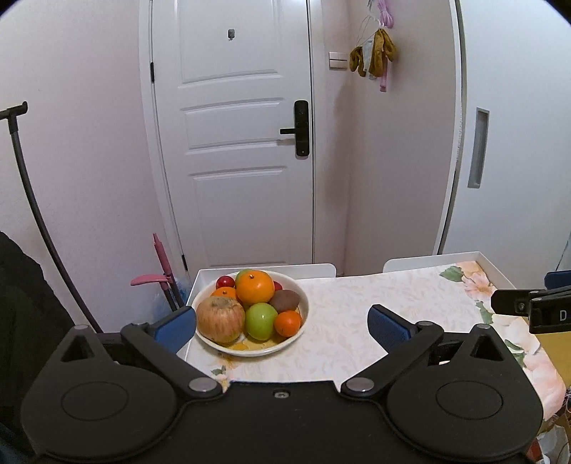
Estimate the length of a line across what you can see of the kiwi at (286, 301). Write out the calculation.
Physical size ≈ 4.2 cm
Opposite edges: (274, 294), (296, 308)
Apparent size = √((296 − 274)² + (308 − 294)²) = 26 px
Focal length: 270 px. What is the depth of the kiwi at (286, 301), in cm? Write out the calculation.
Depth = focal length × physical size ÷ apparent size = 270 × 4.2 ÷ 26 = 43.6 cm
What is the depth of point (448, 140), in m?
0.485
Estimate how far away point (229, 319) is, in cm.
34.8
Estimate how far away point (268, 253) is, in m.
1.510
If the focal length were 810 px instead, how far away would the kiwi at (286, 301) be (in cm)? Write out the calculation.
Depth = focal length × physical size ÷ apparent size = 810 × 4.2 ÷ 26 = 130.8 cm
